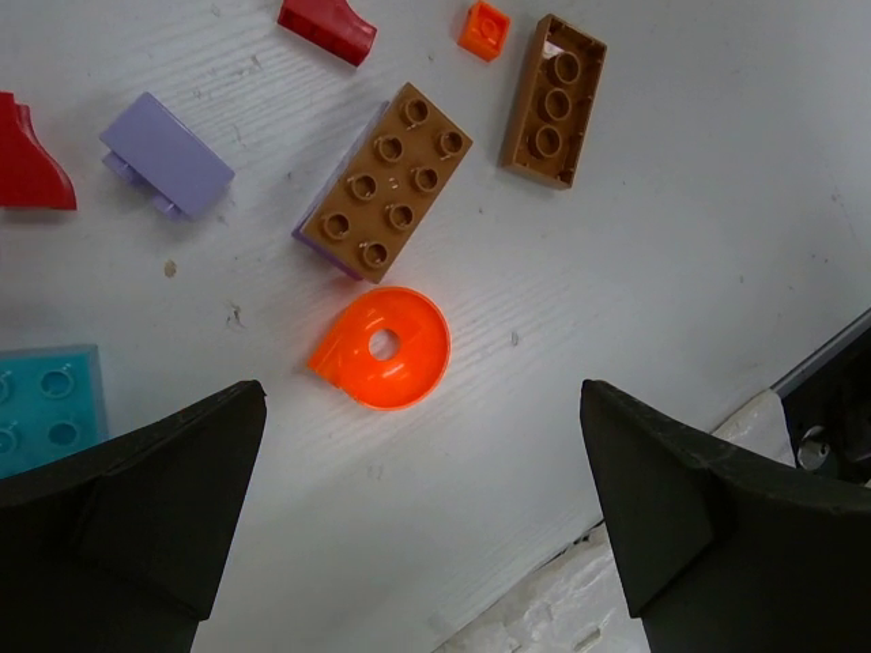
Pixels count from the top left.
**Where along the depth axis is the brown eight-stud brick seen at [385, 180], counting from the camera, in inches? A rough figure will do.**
Around 7 in.

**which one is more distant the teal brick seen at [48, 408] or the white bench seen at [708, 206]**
The white bench.

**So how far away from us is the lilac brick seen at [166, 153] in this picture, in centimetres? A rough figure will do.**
Around 15 cm.

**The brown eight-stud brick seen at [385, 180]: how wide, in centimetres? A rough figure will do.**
Around 3 cm.

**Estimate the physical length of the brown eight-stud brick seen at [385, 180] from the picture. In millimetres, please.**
Around 65 mm.

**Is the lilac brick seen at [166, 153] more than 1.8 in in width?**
No.

